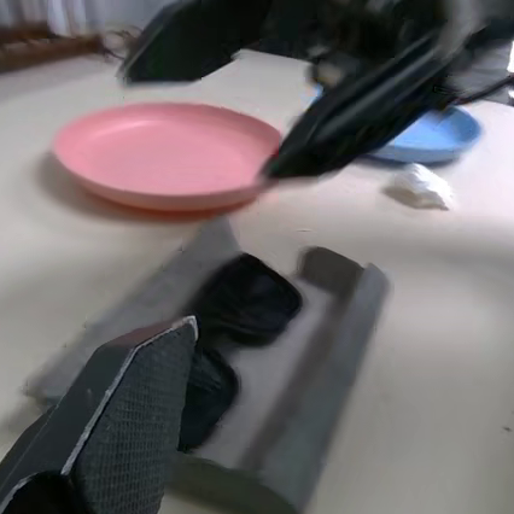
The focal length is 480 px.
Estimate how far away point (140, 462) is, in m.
0.07
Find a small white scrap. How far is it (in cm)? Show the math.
Location: (420, 185)
Edge pixels: (395, 176), (454, 206)
Size in pixels = √((454 − 395)² + (206 − 176)²) = 66 px
Real size ≈ 5.9 cm
Distance from the camera = focal length × real size / size in pixels = 480 × 5.9 / 66 = 42.9 cm
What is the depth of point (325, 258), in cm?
28.1
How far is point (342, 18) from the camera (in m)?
0.18
